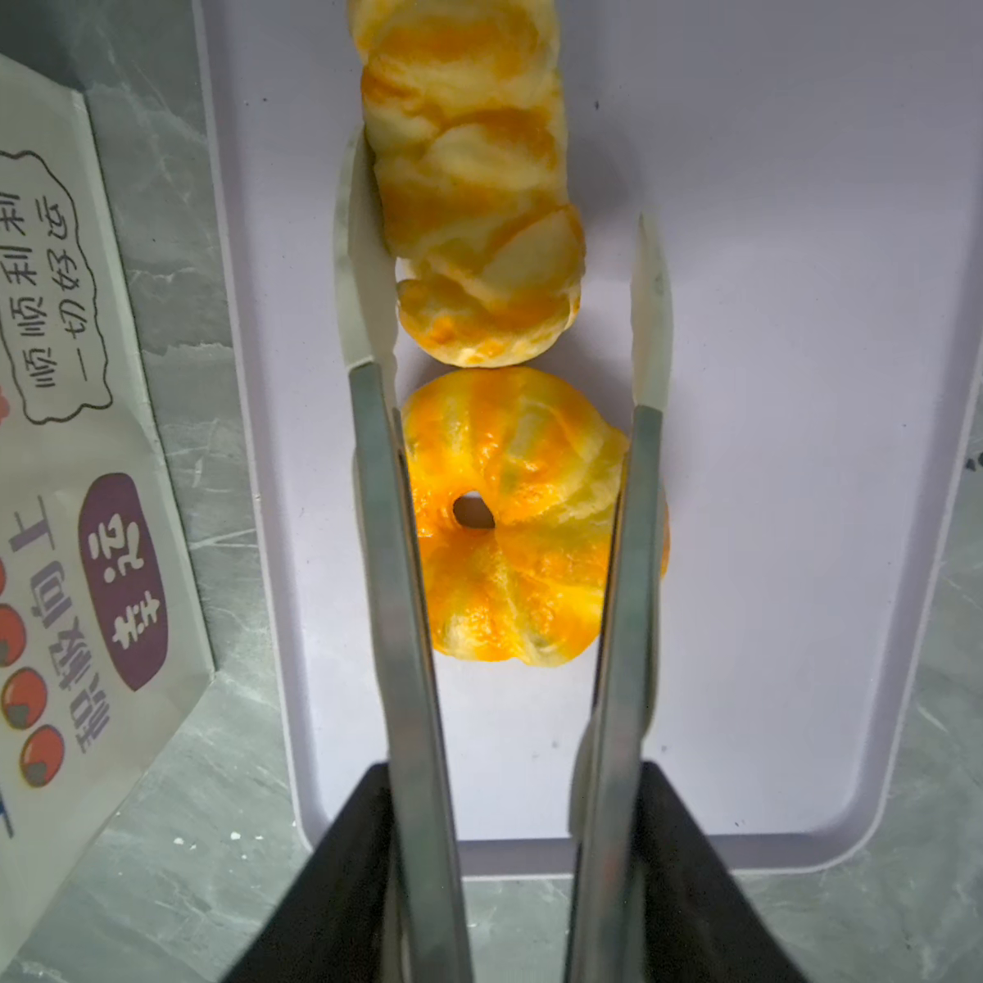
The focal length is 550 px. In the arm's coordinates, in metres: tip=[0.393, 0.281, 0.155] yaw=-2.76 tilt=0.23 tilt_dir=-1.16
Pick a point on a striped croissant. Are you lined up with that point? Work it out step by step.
Striped croissant: pixel (465, 114)
Spot straight below the gripper: (505, 564)
Gap right in the image ≈ -0.009 m
Gap up in the image ≈ 0.120 m
Image right, in the arm's axes = (cos(yaw), sin(yaw)) = (cos(-2.76), sin(-2.76)) = (-0.928, -0.372)
Image up, in the arm's axes = (-sin(yaw), cos(yaw)) = (0.372, -0.928)
Move = gap right × image right + gap up × image up = -0.009 × (-0.928, -0.372) + 0.120 × (0.372, -0.928) = (0.053, -0.108) m
Target = tip + move = (0.393, 0.281) + (0.053, -0.108) = (0.446, 0.173) m
Distance to move = √(0.053² + (-0.108)²) = 0.120 m
Lined up (within 0.02 m)? 0.120 ≥ 0.02, so no
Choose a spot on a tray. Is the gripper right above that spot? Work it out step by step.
Tray: pixel (814, 131)
Spot straight below the gripper: (505, 564)
Gap right in the image ≈ 0.107 m
Gap up in the image ≈ 0.135 m
Image right, in the arm's axes = (cos(yaw), sin(yaw)) = (cos(-2.76), sin(-2.76)) = (-0.928, -0.372)
Image up, in the arm's axes = (-sin(yaw), cos(yaw)) = (0.372, -0.928)
Move = gap right × image right + gap up × image up = 0.107 × (-0.928, -0.372) + 0.135 × (0.372, -0.928) = (-0.049, -0.165) m
Target = tip + move = (0.393, 0.281) + (-0.049, -0.165) = (0.344, 0.116) m
Distance to move = √((-0.049)² + (-0.165)²) = 0.172 m
Lined up (within 0.02 m)? 0.172 ≥ 0.02, so no
